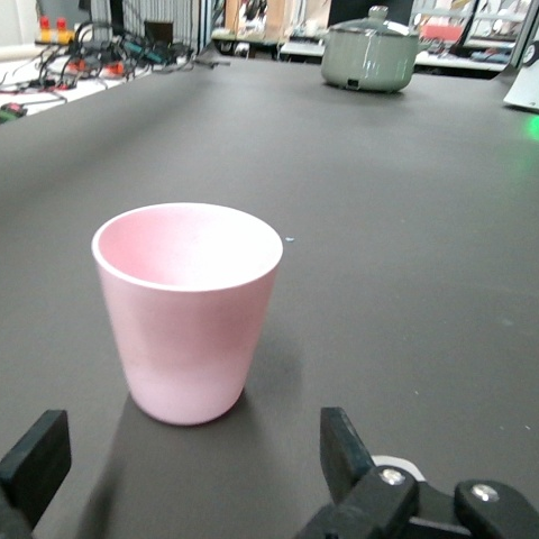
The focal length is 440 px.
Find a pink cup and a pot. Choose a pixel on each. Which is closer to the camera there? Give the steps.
Pink cup: at (188, 270), depth: about 21.6 cm
Pot: at (370, 55), depth: about 109.4 cm
Comparison: 21.6 < 109.4
Closer to the camera: pink cup
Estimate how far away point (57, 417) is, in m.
0.146
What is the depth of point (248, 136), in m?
0.660
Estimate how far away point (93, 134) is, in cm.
62.1
